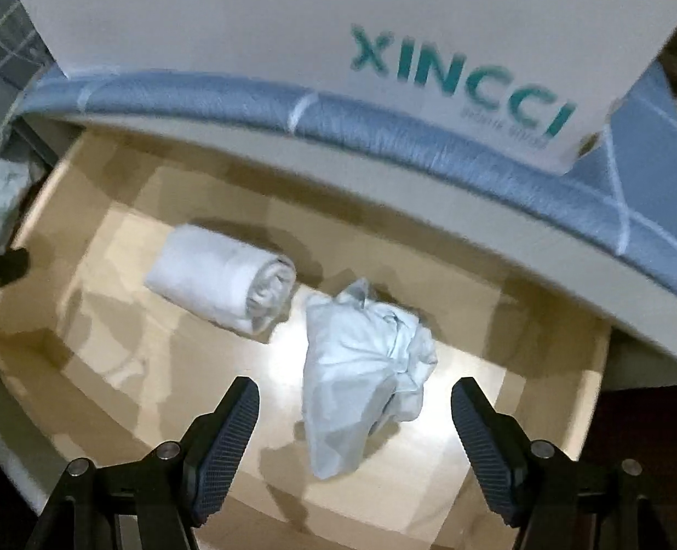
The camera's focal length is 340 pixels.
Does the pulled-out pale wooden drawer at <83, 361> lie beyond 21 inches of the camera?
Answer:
Nope.
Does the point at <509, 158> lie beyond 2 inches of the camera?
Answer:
Yep.
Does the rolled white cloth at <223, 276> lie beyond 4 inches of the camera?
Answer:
Yep.
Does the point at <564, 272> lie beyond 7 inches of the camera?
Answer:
Nope.
